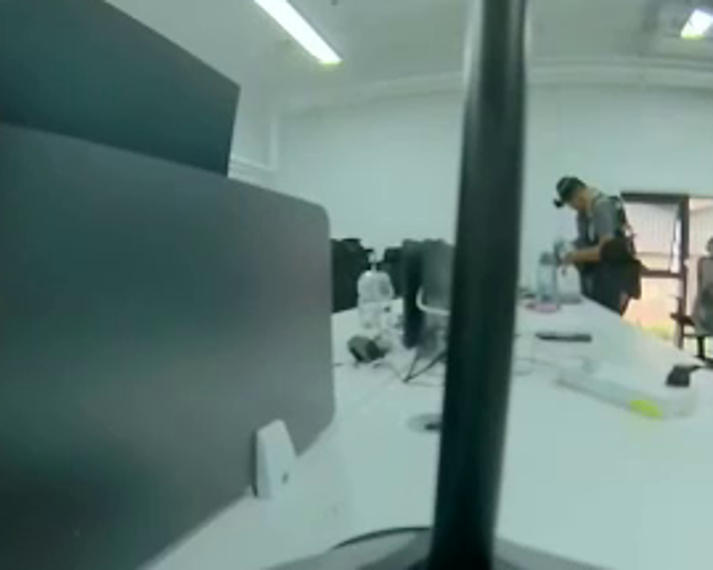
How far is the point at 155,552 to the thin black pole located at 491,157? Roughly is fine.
0.3 m

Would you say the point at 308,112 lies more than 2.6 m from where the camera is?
Yes

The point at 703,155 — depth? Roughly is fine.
3.3 m

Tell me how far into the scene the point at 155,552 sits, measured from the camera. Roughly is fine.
0.2 m

